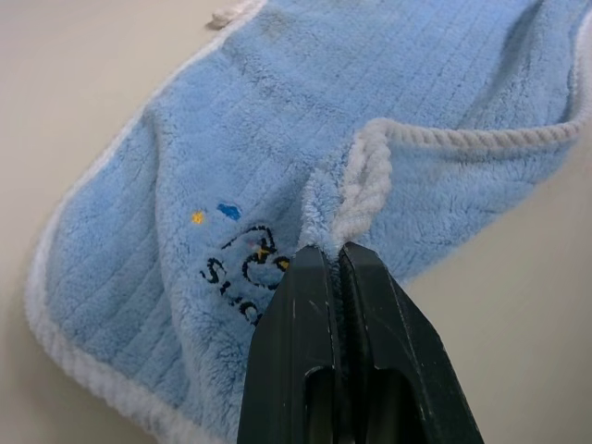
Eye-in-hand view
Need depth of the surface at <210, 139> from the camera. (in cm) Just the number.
14.7
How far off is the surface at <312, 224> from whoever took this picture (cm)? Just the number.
9.3
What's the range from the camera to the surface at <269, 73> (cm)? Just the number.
17.0
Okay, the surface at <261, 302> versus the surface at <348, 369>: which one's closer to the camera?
surface at <348, 369>
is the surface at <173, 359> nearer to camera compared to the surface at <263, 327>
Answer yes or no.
No.
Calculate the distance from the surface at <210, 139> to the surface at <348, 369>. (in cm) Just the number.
11.1
